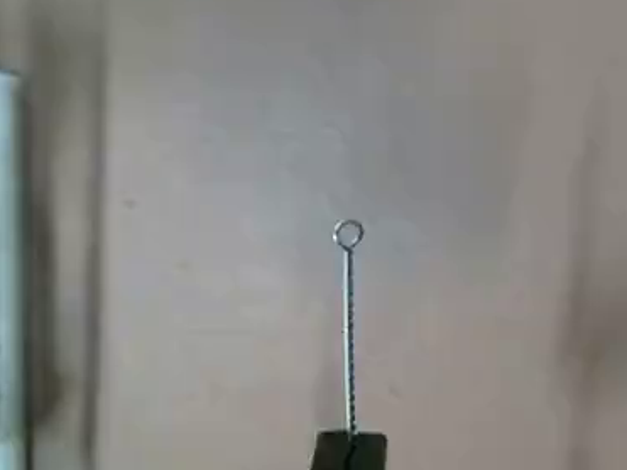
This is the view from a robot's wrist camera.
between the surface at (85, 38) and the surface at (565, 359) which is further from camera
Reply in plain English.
Comparing how far the surface at (85, 38) and the surface at (565, 359) are from the camera, the farther is the surface at (85, 38).
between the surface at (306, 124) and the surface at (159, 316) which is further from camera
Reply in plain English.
Comparing how far the surface at (306, 124) and the surface at (159, 316) are from the camera, the farther is the surface at (159, 316).
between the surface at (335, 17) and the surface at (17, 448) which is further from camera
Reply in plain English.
Comparing how far the surface at (335, 17) and the surface at (17, 448) are from the camera, the farther is the surface at (17, 448).
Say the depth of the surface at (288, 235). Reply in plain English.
The surface at (288, 235) lies at roughly 22.4 cm from the camera.
